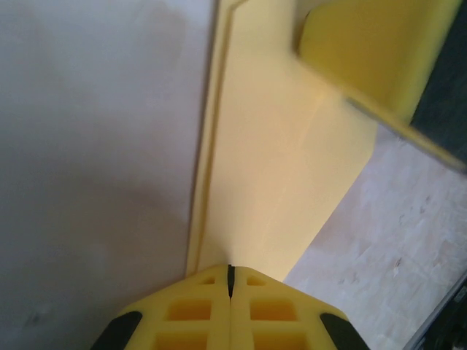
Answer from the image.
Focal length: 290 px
Q1. Is the sheet seen at (277, 182) on the left or right of the gripper as seen in the photo?
A1. right

Q2. Along the approach axis only, how far from the fingertips to the sheet seen at (277, 182)?
A2. around 2.1 cm

Q3. Along the tool's up/down axis, how far is the sheet seen at (277, 182) from the gripper's pointing line?
A3. up 2.6 cm

